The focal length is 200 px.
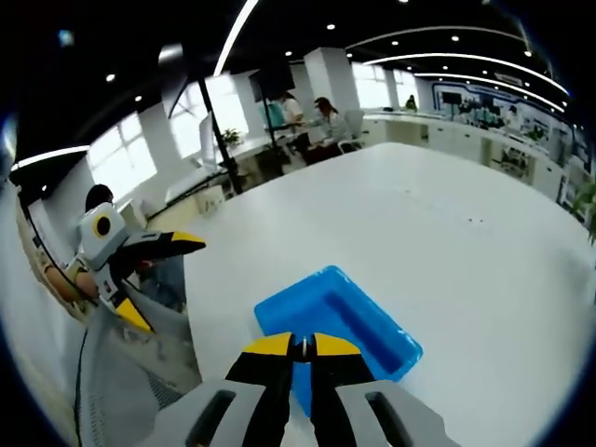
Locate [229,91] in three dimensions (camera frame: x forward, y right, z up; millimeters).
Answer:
(2991, -1458, 3035)

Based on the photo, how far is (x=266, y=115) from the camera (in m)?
1.52

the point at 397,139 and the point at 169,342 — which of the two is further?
the point at 397,139

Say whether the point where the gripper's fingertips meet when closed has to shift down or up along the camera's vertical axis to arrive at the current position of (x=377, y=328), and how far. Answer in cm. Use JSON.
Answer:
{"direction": "down", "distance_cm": 4.0}

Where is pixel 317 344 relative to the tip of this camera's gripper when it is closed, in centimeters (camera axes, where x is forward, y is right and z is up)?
(-3.5, 0.4, 0.8)

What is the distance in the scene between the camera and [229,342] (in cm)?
24.9

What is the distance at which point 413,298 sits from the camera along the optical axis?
0.24 meters

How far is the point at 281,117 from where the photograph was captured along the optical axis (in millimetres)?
1552

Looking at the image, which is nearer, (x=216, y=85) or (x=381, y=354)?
(x=381, y=354)

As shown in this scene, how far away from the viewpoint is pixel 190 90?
2586 mm

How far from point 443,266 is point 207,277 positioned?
0.45 metres

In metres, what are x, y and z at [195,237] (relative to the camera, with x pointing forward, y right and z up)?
(0.226, -0.135, 0.003)

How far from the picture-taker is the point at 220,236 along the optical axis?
507 mm

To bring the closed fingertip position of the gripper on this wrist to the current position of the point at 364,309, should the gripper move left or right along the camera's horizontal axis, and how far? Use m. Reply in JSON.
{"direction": "right", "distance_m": 0.072}

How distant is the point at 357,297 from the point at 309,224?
256 mm

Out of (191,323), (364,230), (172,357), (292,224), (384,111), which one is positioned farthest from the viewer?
(384,111)

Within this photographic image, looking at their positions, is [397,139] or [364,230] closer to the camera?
[364,230]

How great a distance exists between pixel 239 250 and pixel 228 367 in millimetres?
263

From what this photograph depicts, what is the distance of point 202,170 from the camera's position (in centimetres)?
83.9

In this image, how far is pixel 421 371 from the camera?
15.8cm

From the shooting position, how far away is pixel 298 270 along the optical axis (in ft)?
1.12

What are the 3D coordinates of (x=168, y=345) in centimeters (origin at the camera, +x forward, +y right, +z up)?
(22.6, -21.1, -16.9)

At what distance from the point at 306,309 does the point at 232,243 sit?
0.919ft

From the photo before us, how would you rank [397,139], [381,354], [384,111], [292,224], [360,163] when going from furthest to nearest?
[384,111], [397,139], [360,163], [292,224], [381,354]

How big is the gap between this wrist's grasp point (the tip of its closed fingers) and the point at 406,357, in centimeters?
11.9

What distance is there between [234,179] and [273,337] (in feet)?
3.01

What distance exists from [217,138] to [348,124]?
68.89 inches
